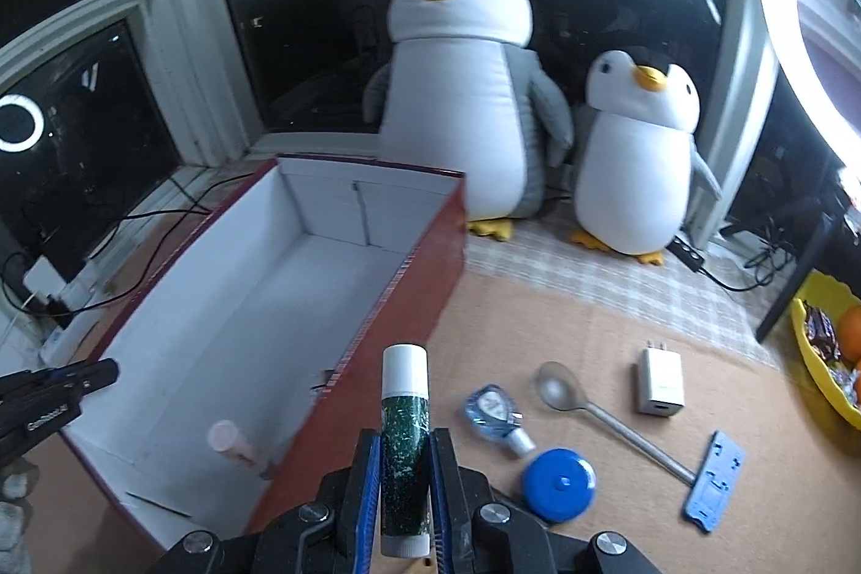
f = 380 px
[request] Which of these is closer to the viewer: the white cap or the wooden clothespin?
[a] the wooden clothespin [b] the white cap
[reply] b
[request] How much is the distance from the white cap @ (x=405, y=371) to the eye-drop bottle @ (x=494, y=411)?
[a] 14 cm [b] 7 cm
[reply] a
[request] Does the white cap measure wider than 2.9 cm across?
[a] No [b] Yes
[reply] a
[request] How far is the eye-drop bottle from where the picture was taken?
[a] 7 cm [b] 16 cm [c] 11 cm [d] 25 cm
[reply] d
